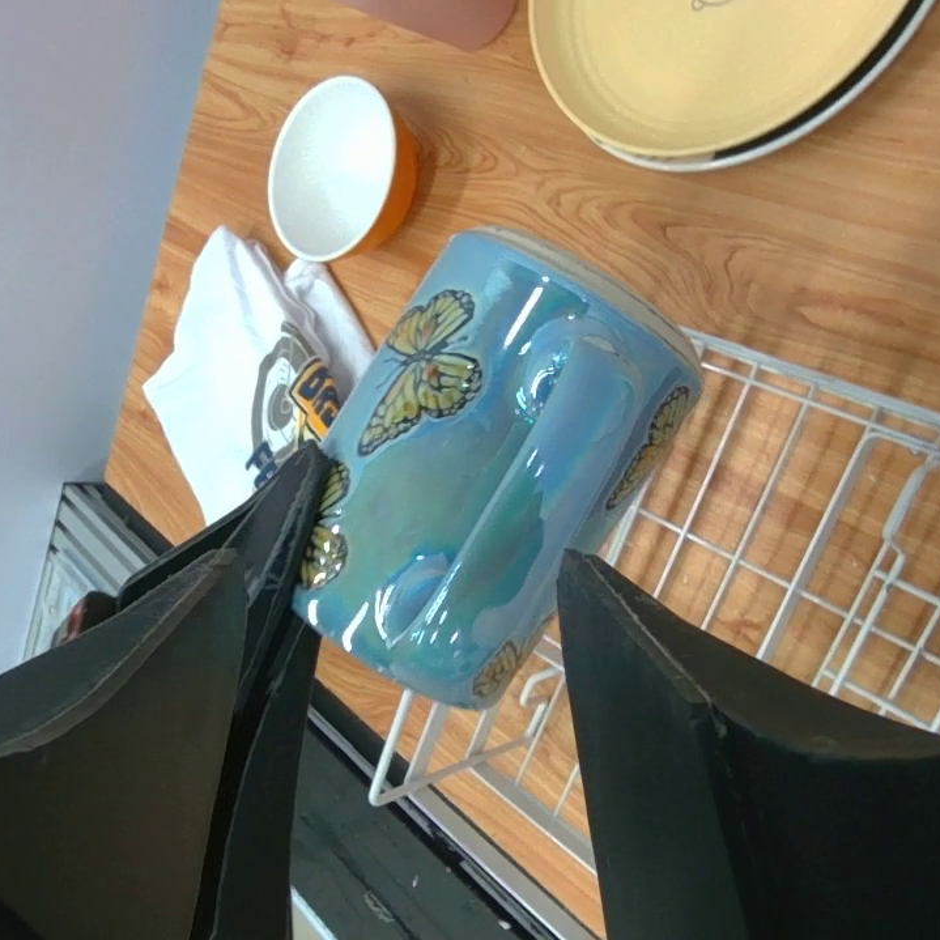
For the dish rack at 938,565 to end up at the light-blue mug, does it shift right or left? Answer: left
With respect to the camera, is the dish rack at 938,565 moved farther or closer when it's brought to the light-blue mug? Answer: closer
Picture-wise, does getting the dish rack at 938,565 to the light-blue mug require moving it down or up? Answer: up
